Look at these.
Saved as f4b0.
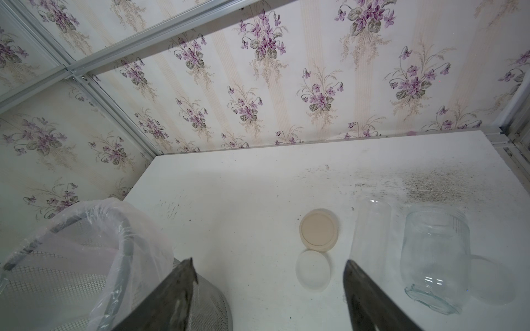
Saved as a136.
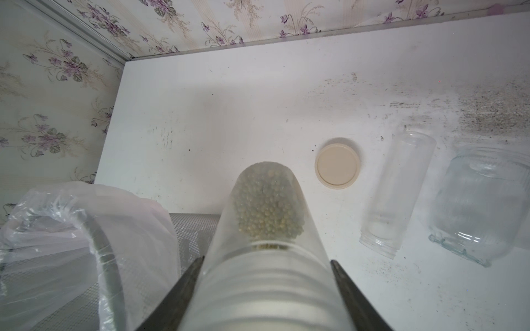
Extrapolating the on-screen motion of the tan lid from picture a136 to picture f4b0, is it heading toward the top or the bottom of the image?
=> The bottom.
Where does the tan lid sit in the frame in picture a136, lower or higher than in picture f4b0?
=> Higher.
